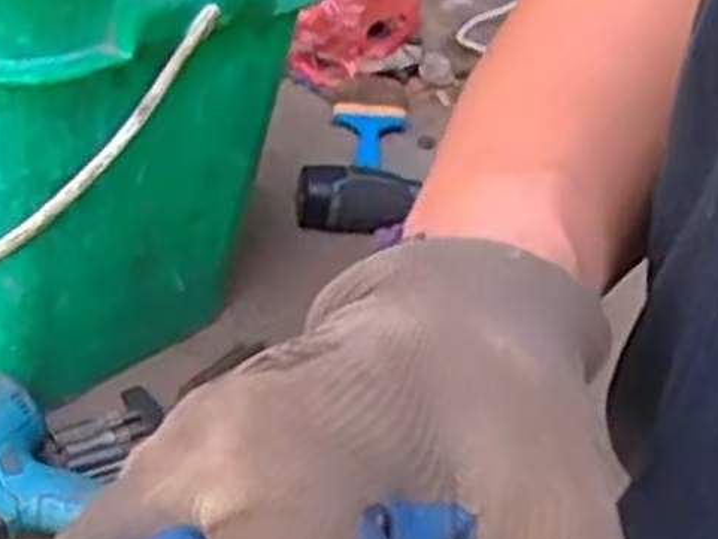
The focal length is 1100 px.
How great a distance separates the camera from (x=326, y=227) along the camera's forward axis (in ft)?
3.152

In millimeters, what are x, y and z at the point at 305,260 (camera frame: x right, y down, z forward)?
(-46, -7, 919)

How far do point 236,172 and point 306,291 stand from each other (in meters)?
0.166

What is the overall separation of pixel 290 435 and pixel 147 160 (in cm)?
48.2

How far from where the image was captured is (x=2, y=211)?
1.931 feet

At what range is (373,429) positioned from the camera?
0.187 metres

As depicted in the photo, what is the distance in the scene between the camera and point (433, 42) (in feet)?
4.260

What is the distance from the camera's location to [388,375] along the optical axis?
7.68 inches

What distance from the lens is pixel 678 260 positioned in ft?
0.870

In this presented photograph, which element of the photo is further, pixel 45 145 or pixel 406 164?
pixel 406 164

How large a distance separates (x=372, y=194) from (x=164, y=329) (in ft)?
0.843

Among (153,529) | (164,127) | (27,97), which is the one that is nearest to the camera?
(153,529)

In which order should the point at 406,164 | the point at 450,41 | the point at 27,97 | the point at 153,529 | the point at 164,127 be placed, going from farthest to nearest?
the point at 450,41, the point at 406,164, the point at 164,127, the point at 27,97, the point at 153,529

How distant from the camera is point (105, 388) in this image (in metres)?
0.739

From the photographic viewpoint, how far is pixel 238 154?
741mm

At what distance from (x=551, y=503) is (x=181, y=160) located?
515mm

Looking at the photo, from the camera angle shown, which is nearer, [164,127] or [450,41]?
[164,127]

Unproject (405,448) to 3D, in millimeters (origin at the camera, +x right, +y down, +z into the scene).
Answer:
(7, 30, 189)

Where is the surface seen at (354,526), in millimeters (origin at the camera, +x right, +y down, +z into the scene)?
(-1, 41, 177)

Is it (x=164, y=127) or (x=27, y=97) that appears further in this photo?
(x=164, y=127)

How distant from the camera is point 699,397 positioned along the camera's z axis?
269 mm

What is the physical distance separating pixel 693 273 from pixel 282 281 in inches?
25.27

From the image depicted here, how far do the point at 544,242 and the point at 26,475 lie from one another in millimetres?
417
